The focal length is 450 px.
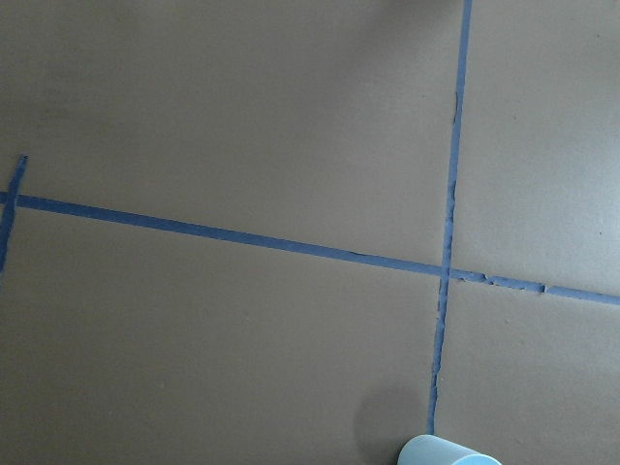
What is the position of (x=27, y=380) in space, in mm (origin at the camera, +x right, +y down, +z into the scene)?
(-225, 116, 357)

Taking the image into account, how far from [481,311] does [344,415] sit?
0.181m

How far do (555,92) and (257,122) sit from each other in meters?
0.359

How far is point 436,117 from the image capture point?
0.481 m

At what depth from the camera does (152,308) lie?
0.388m

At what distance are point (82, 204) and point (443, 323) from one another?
35.8 centimetres

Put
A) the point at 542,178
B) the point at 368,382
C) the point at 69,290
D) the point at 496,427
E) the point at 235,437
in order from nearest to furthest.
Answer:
the point at 69,290
the point at 235,437
the point at 368,382
the point at 496,427
the point at 542,178

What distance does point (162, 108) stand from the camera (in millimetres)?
404

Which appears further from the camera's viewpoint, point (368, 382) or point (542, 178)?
point (542, 178)

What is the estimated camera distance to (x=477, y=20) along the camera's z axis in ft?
1.663

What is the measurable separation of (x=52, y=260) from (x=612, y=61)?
0.662 meters

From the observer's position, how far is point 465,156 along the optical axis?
48.7cm

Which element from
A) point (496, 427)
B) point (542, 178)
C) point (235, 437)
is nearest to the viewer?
point (235, 437)

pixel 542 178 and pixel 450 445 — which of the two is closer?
pixel 450 445

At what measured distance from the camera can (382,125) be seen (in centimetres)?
46.3

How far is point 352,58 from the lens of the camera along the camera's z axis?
1.509 feet

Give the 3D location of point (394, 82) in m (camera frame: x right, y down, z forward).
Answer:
(0.088, -0.159, 0.471)

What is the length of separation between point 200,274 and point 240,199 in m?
0.078

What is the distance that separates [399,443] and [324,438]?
0.078 meters

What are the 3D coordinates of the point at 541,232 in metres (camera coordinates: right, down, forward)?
(0.259, -0.004, 0.506)

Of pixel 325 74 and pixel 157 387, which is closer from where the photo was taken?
pixel 157 387

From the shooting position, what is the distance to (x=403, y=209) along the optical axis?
0.461m

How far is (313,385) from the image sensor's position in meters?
0.420
